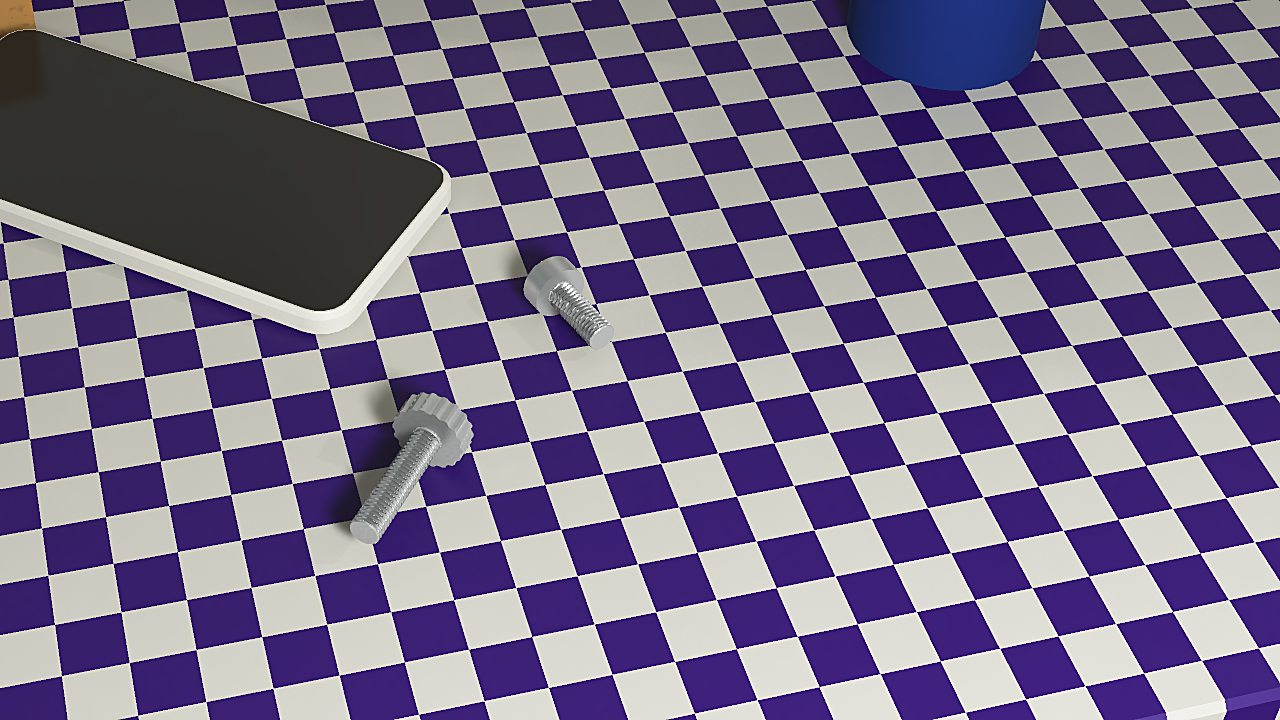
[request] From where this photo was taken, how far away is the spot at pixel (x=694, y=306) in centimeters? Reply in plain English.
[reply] 58.7 centimeters.
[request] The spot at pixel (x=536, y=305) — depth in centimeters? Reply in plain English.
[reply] The depth is 57.4 centimeters.
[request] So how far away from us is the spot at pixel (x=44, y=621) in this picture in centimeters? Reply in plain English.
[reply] The depth is 49.9 centimeters.
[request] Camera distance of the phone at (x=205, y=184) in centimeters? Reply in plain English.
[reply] It's about 60.0 centimeters away.
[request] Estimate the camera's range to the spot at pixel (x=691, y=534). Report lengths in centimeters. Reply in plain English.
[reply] It's about 52.9 centimeters away.
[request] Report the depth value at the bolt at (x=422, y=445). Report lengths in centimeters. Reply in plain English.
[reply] Its depth is about 52.8 centimeters.
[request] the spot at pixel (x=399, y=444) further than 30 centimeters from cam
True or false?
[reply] True
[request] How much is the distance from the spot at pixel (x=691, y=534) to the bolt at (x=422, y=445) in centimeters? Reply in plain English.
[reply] Close to 6.9 centimeters.
